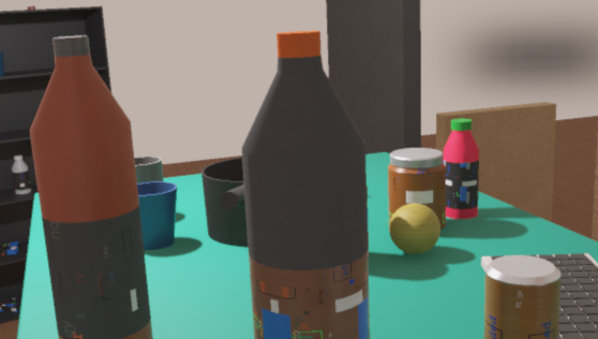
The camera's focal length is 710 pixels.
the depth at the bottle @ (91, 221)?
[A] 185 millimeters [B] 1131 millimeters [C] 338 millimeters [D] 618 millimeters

[D] 618 millimeters

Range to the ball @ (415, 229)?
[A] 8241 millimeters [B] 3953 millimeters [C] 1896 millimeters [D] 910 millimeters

[D] 910 millimeters

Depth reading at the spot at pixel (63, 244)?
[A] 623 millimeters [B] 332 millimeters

[A] 623 millimeters

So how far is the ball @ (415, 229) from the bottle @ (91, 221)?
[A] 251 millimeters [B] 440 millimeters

[B] 440 millimeters

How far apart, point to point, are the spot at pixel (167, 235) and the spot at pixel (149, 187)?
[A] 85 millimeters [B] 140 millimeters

[A] 85 millimeters

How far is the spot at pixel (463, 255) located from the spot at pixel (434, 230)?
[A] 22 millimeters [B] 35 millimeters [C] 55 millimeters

[C] 55 millimeters

